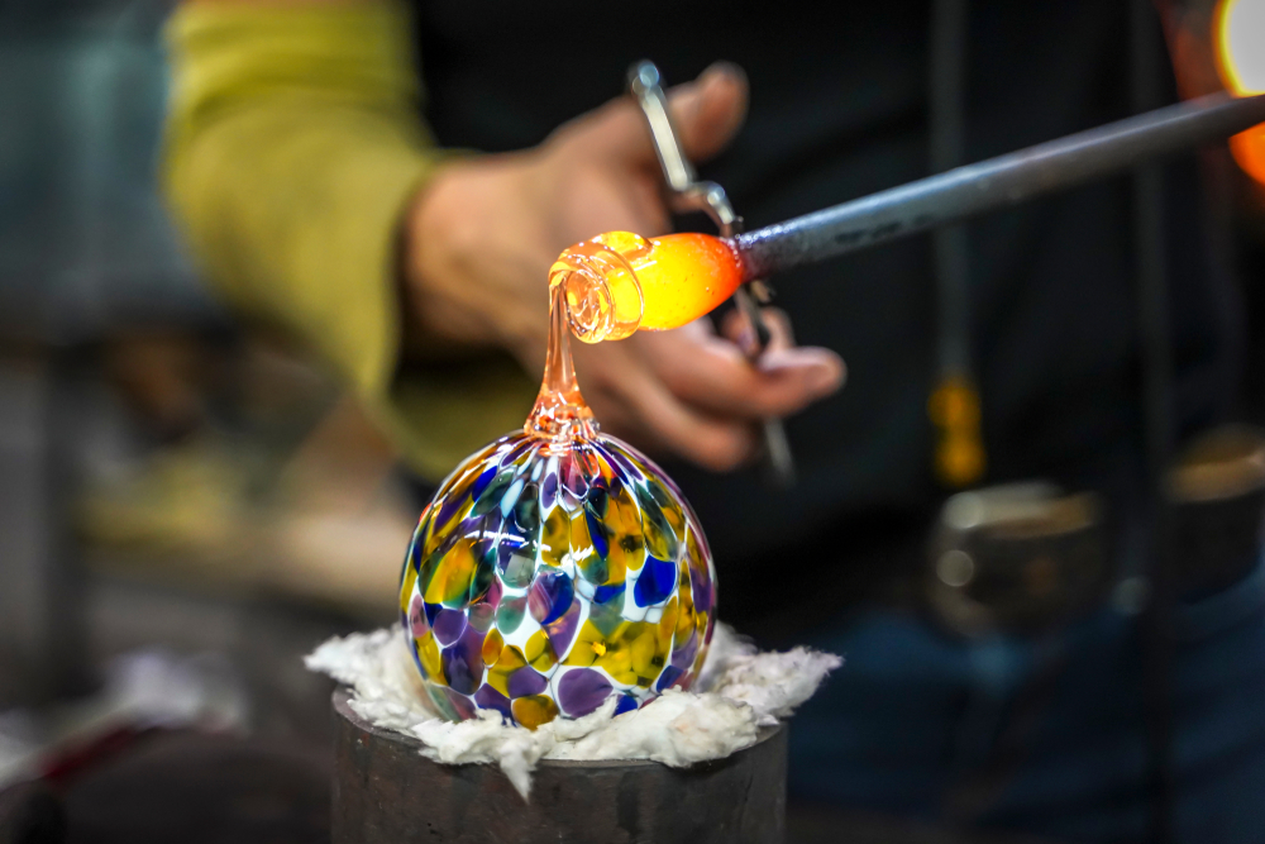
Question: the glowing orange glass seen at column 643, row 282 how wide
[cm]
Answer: 2.7 cm

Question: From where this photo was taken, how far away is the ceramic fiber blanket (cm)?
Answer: 49.2 cm

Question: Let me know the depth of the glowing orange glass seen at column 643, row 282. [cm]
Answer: 48.2 cm

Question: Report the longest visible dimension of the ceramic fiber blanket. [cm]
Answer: 14.0 cm

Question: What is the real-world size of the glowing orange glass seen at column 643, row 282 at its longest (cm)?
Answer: 5.2 cm

